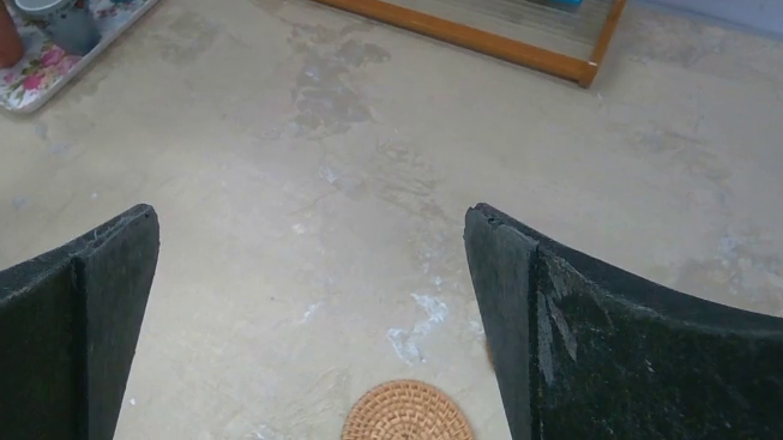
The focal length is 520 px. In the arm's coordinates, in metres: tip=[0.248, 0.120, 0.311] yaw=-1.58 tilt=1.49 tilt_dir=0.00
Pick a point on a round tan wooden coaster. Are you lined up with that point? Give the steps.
Round tan wooden coaster: at (403, 410)
Going straight down, the gripper lands at: (374, 397)
Offset right in the image ≈ 0.021 m
Offset up in the image ≈ -0.010 m
Image right, in the arm's axes = (cos(yaw), sin(yaw)) = (cos(-1.58), sin(-1.58)) = (-0.009, -1.000)
Image up, in the arm's axes = (-sin(yaw), cos(yaw)) = (1.000, -0.009)
Move = offset right · image right + offset up · image up = 0.021 · (-0.009, -1.000) + (-0.010) · (1.000, -0.009) = (-0.010, -0.021) m
Goal = tip + move = (0.248, 0.120) + (-0.010, -0.021) = (0.238, 0.099) m
Distance to move = √((-0.010)² + (-0.021)²) = 0.023 m
Lined up (within 0.02 m)? 0.023 ≥ 0.02, so no
